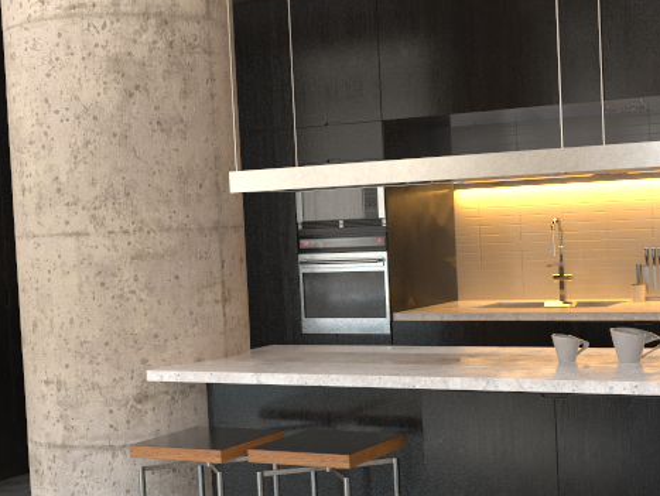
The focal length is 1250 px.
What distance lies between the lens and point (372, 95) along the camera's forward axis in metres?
7.95

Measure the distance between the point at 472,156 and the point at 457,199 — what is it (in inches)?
155

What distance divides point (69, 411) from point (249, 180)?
1.33 m

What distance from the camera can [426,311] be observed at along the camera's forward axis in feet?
26.1

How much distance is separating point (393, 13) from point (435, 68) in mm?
460

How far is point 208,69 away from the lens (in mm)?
5761

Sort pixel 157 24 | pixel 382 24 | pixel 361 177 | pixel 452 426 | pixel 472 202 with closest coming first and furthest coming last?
1. pixel 452 426
2. pixel 361 177
3. pixel 157 24
4. pixel 382 24
5. pixel 472 202

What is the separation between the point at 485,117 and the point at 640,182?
1.10 metres

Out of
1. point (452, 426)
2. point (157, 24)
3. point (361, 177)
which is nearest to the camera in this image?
point (452, 426)

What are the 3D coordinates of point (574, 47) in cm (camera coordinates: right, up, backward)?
(142, 116, -725)

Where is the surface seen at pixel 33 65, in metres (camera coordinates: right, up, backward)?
(-1.32, 0.81, -5.64)

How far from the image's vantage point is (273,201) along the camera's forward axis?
836cm

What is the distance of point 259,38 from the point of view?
27.4 feet

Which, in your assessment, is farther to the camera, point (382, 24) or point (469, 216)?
point (469, 216)

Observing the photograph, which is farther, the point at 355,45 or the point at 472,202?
the point at 472,202

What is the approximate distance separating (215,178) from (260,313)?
9.12ft

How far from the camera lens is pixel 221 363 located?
5558 mm

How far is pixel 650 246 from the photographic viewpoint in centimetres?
809

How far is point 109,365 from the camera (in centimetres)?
557

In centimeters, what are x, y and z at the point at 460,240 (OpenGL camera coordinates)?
(92, 5, -879)

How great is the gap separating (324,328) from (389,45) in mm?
1867

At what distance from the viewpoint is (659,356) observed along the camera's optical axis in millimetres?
5003
